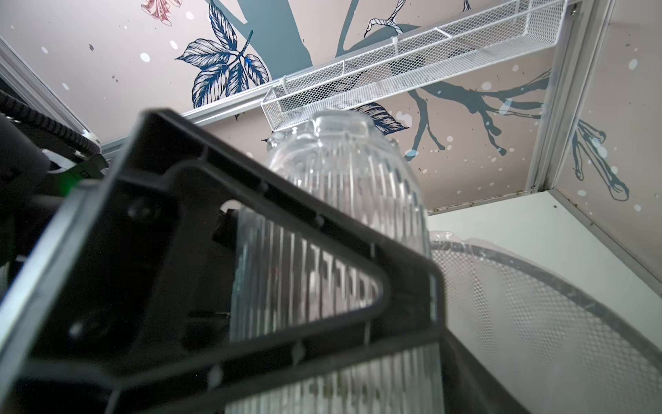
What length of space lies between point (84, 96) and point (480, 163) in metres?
0.92

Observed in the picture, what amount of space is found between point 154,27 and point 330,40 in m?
0.33

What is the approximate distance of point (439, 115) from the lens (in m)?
0.51

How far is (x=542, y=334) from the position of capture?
175mm

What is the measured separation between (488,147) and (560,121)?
0.13 meters

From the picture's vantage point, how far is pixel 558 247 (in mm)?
436

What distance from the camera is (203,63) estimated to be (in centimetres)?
46.4

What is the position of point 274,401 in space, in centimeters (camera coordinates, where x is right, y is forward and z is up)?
(-1.5, 6.1, -4.8)

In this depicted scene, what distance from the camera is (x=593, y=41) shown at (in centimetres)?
39.0

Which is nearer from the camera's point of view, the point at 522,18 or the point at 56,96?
the point at 522,18

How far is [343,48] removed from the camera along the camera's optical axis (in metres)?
0.44

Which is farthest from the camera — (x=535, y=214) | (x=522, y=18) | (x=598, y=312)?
(x=535, y=214)

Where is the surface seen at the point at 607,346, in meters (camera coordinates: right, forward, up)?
(0.163, 0.137, -0.078)

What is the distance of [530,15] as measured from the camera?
0.36 metres

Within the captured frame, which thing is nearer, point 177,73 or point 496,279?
point 496,279

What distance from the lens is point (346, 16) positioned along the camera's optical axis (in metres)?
0.41

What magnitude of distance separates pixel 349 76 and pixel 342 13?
0.10 m
